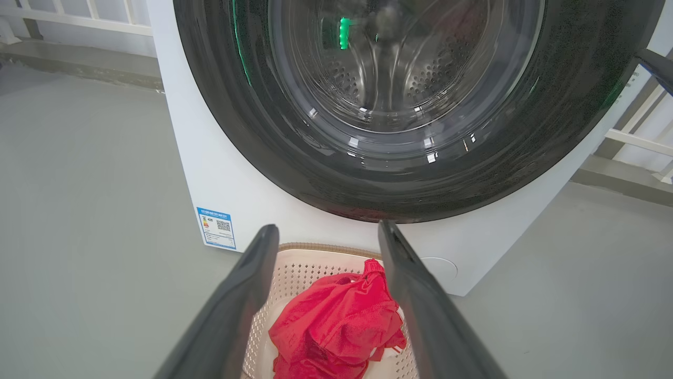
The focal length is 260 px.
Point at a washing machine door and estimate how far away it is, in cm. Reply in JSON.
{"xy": [294, 132], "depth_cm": 33.4}
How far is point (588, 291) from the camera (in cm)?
60.1
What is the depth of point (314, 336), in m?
0.338
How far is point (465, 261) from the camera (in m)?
0.463
